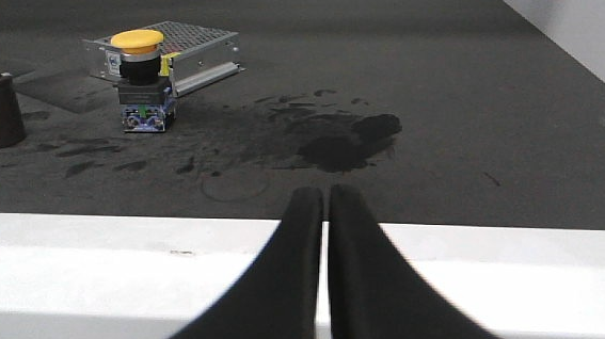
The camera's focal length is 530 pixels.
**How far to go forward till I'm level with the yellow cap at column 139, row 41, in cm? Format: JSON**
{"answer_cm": 28.4}

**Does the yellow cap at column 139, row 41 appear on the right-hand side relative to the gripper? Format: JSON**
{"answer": false}

